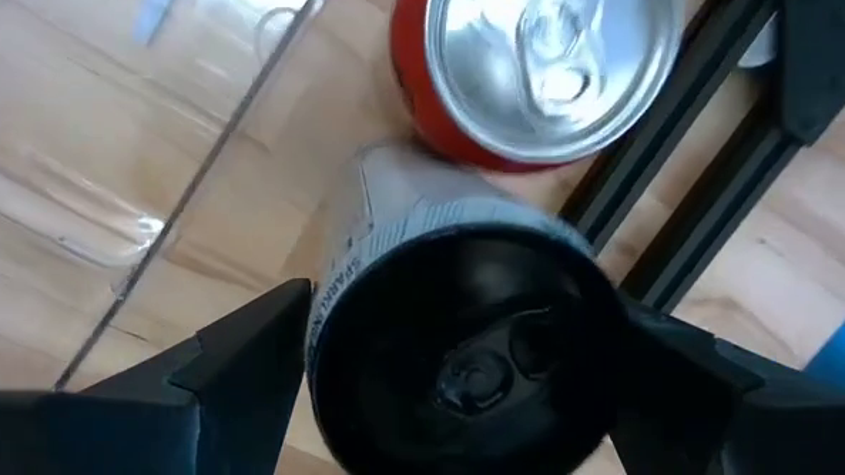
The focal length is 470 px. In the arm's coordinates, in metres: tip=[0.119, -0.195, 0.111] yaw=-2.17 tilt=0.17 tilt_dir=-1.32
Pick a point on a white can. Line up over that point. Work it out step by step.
White can: pixel (431, 240)
Going straight down, the gripper lands at: (439, 300)
Gap right in the picture: about -0.008 m
Gap up in the picture: about 0.022 m
Picture right, in the arm's axes = (cos(yaw), sin(yaw)) = (cos(-2.17), sin(-2.17)) = (-0.564, -0.826)
Picture up, in the arm's axes = (-sin(yaw), cos(yaw)) = (0.826, -0.564)
Move = gap right * picture right + gap up * picture up = -0.008 * (-0.564, -0.826) + 0.022 * (0.826, -0.564) = (0.023, -0.006) m
Target = tip + move = (0.119, -0.195) + (0.023, -0.006) = (0.142, -0.201) m
Distance to move = sqrt(0.023^2 + (-0.006)^2) = 0.024 m
Lined up already (within 0.02 m)? 0.024 >= 0.02, so no
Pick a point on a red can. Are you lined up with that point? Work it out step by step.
Red can: pixel (539, 54)
Going straight down, the gripper lands at: (439, 300)
Gap right in the picture: about 0.017 m
Gap up in the picture: about 0.054 m
Picture right, in the arm's axes = (cos(yaw), sin(yaw)) = (cos(-2.17), sin(-2.17)) = (-0.564, -0.826)
Picture up, in the arm's axes = (-sin(yaw), cos(yaw)) = (0.826, -0.564)
Move = gap right * picture right + gap up * picture up = 0.017 * (-0.564, -0.826) + 0.054 * (0.826, -0.564) = (0.035, -0.044) m
Target = tip + move = (0.119, -0.195) + (0.035, -0.044) = (0.154, -0.239) m
Distance to move = sqrt(0.035^2 + (-0.044)^2) = 0.056 m
Lined up (within 0.02 m)? 0.056 >= 0.02, so no
